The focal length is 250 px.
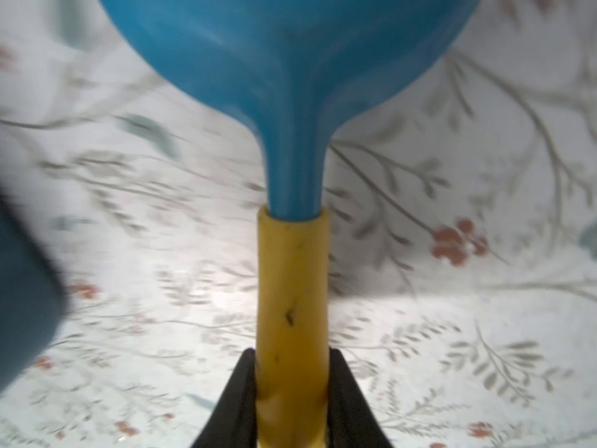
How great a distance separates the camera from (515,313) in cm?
10.6

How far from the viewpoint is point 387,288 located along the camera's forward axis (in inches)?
4.33

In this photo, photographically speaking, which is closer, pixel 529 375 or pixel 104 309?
pixel 529 375

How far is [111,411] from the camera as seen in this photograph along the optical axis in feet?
0.598

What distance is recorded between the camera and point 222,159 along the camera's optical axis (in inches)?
3.86

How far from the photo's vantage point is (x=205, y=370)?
14.9cm

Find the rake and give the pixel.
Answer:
(290, 272)

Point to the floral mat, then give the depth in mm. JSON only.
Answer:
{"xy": [490, 330], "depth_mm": 111}

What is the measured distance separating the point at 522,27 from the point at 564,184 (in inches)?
1.96

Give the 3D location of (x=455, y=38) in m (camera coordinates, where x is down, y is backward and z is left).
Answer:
(-0.050, -0.071, -0.045)

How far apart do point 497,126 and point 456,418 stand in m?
0.139

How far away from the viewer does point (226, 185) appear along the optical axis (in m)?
0.102

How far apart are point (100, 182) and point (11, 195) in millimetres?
51

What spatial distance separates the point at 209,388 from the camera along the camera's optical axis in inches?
6.10

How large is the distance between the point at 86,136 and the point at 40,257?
73 mm

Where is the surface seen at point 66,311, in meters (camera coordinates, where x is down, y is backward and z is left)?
(0.047, -0.144, 0.134)

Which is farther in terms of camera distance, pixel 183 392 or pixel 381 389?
pixel 183 392

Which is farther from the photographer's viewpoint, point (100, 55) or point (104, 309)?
point (104, 309)

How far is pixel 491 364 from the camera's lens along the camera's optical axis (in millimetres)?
118
